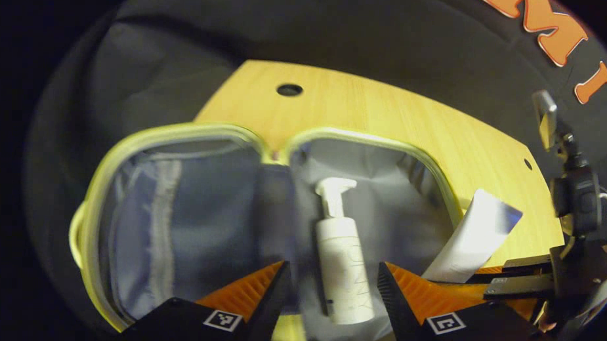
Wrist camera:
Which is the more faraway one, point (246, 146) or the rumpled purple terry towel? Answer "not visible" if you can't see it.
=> not visible
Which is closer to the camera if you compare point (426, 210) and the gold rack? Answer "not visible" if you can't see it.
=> not visible
Is the white pump bottle at less than 4 inches from the camera? Yes or no? Answer "not visible" if you can't see it.
=> No
